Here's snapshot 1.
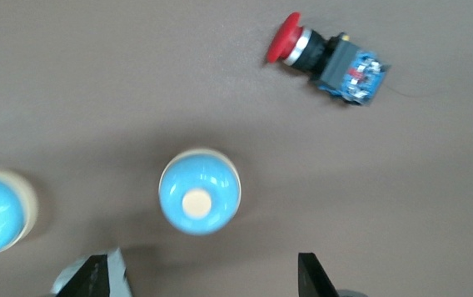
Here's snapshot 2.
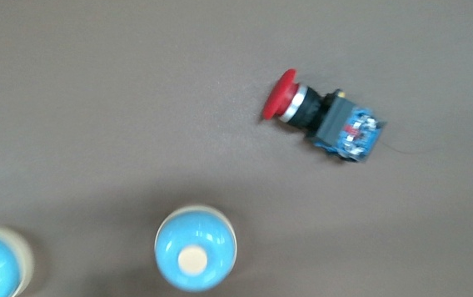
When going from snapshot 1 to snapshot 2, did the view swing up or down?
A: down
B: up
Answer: B: up
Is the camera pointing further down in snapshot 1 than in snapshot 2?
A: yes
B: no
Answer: A: yes
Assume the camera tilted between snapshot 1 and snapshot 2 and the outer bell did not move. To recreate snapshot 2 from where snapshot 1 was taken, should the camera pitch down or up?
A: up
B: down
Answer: A: up
